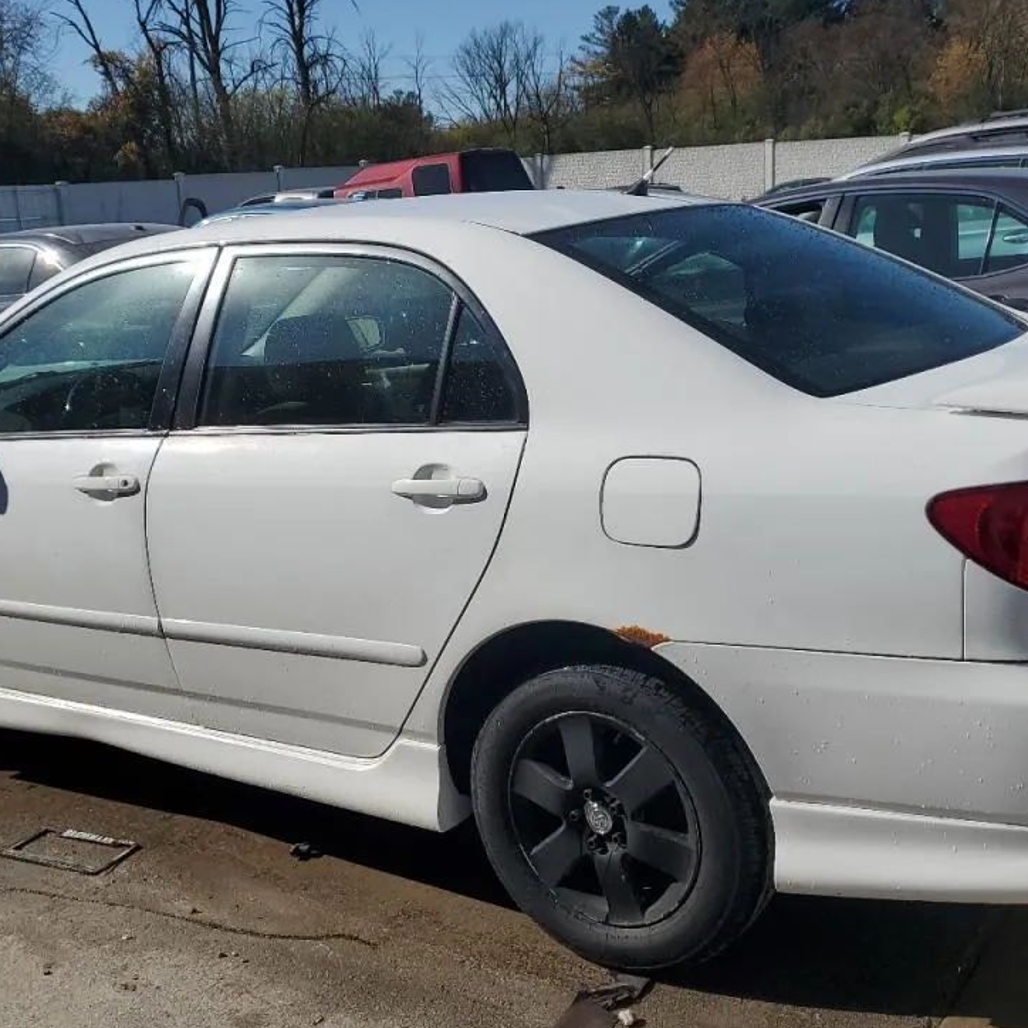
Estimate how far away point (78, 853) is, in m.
4.180
